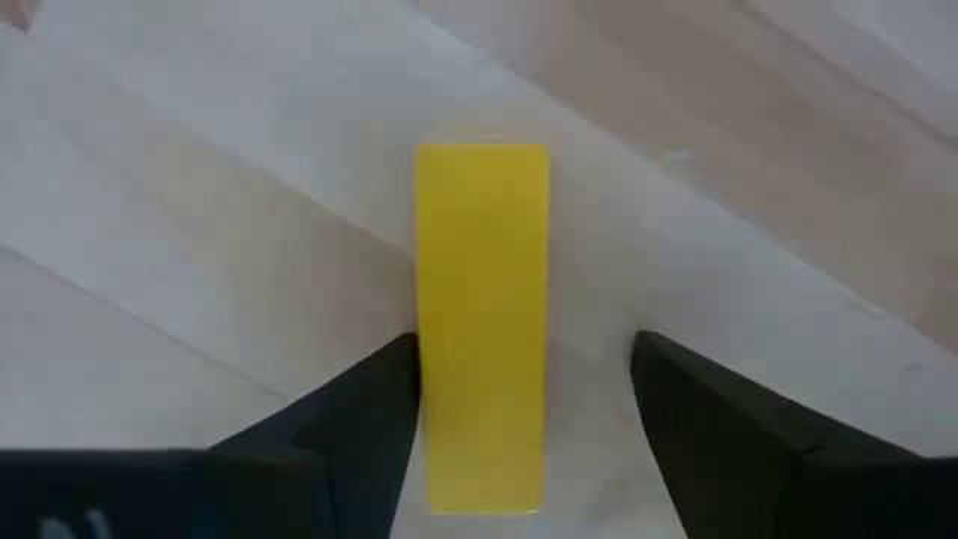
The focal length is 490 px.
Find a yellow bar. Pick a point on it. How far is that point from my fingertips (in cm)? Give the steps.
Where the fingertips would meet: at (529, 354), depth ≈ 10.9 cm
Yellow bar: at (482, 322), depth ≈ 9.0 cm
Ahead = object depth - fingertip depth = 9.0 - 10.9 = -1.9 cm
Right of the fingertips ≈ -1.0 cm
Down from the fingertips ≈ -0.9 cm
Straight-line distance = √(ahead² + right² + down²) = √((-1.9)² + (-1.0)² + (-0.9)²) = 2.3 cm
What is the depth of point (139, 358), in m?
0.102
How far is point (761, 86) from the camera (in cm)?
9.0
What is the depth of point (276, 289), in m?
0.099
